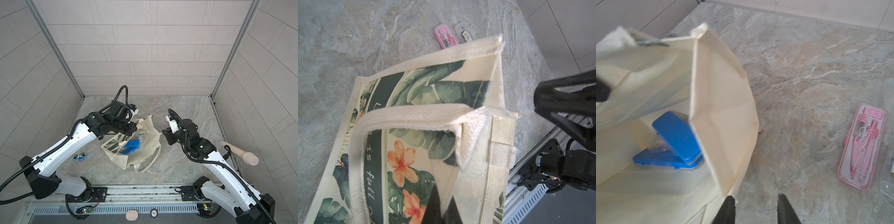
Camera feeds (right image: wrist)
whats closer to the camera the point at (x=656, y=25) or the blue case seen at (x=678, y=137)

Should be the blue case seen at (x=678, y=137).

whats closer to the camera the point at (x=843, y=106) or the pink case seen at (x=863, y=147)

Should be the pink case seen at (x=863, y=147).

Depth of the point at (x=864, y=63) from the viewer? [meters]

Looks like 0.379 meters.

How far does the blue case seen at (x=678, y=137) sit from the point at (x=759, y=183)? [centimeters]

~17.9 centimeters

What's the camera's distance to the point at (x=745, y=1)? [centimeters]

The point at (x=745, y=1) sits about 63.7 centimeters away.

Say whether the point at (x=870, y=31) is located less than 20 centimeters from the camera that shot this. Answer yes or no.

no

